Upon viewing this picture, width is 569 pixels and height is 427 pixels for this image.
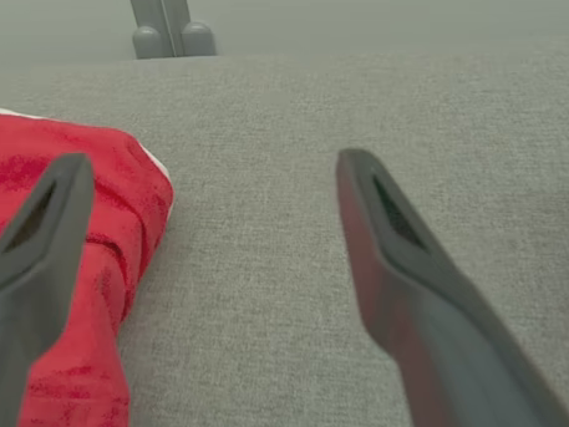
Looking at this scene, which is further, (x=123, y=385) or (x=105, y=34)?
(x=105, y=34)

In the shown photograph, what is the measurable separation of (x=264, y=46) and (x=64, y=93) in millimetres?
404

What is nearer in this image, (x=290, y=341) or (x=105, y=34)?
(x=290, y=341)

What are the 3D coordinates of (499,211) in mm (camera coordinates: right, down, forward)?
(92, -2, 285)

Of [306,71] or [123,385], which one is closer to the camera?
[123,385]

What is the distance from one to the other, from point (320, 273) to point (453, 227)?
0.06m

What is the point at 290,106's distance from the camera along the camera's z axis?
36.3 cm

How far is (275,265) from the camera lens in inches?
10.68

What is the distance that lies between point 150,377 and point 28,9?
0.67 meters

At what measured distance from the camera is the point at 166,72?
0.42 metres

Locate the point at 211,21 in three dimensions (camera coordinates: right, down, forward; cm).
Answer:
(-9.0, -24.0, 74.5)

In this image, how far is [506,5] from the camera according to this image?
70.5 centimetres

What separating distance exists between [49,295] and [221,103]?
30.0 cm

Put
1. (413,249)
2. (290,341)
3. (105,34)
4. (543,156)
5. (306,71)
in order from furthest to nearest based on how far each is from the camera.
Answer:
1. (105,34)
2. (306,71)
3. (543,156)
4. (290,341)
5. (413,249)

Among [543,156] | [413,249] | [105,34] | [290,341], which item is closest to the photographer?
[413,249]

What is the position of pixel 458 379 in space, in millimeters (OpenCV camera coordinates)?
(19, 18, 75)

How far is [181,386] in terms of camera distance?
0.775 ft

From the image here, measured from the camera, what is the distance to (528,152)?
0.31 m

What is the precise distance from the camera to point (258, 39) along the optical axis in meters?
0.76

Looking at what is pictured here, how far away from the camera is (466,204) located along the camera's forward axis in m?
0.29

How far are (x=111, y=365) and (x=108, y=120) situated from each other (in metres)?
0.20

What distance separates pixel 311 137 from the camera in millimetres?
335

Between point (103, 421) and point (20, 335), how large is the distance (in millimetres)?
125
